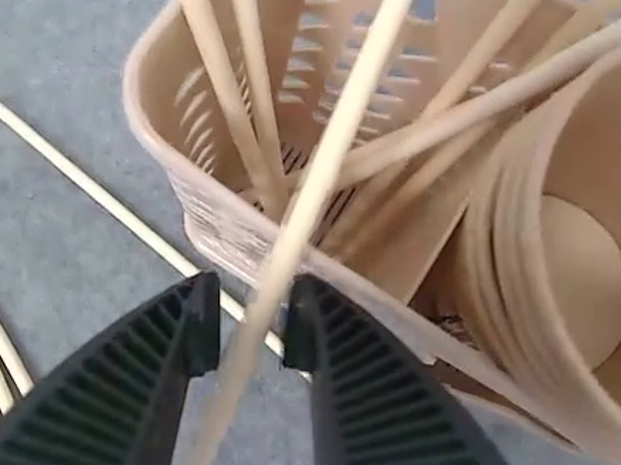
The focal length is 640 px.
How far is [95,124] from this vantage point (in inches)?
11.28

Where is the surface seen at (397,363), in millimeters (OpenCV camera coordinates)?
(14, 21, 108)

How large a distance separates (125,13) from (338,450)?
0.865ft

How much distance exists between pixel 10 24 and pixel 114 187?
0.096 m

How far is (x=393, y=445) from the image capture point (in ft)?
0.299

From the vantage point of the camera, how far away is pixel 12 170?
28.0 centimetres

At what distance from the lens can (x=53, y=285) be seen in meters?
0.274

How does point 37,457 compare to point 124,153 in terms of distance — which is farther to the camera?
point 124,153

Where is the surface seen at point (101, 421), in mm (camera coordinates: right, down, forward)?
(-30, 27, 92)

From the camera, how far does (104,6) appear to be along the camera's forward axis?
29.7 cm

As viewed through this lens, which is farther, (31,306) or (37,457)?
(31,306)

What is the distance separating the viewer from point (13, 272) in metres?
0.273

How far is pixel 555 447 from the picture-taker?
0.287 meters

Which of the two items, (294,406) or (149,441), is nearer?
(149,441)

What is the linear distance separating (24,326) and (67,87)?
0.359ft

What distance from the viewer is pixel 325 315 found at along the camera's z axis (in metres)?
0.123

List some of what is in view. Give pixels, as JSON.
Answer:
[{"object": "held chopstick", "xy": [367, 64]}, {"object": "paper cups", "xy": [569, 274]}]
